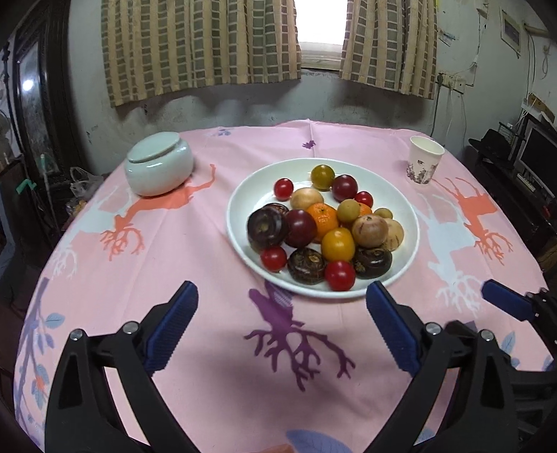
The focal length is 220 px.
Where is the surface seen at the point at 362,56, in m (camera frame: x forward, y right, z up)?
(0.624, 0.331, 0.667)

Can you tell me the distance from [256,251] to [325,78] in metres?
0.895

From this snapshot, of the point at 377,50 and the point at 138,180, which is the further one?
the point at 377,50

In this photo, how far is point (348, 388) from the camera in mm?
151

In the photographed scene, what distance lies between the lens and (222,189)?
1.155ft

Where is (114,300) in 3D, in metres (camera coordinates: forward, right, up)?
(0.203, -0.202, -0.093)

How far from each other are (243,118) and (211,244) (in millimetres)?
835

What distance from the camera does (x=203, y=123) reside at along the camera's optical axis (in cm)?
91.9

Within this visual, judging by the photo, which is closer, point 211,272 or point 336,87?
point 211,272

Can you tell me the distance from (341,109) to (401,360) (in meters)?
1.040

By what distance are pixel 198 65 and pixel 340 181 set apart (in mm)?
758

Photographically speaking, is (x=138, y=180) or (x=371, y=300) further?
(x=138, y=180)

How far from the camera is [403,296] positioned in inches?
8.39

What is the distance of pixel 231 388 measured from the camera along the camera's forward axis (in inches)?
6.11

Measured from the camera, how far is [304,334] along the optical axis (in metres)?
0.187

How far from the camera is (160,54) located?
62.8 cm

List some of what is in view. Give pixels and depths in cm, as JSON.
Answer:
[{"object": "pink tablecloth", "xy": [217, 352], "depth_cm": 18.0}, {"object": "pale ceramic jar", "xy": [158, 169], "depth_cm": 31.7}, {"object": "paper cup", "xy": [425, 159], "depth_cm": 30.8}, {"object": "fruits", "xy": [324, 226], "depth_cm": 24.3}, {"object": "yellow tomato", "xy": [337, 244], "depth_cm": 21.9}, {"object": "white plate", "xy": [246, 194], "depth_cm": 30.8}]

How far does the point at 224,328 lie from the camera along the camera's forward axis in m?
0.197
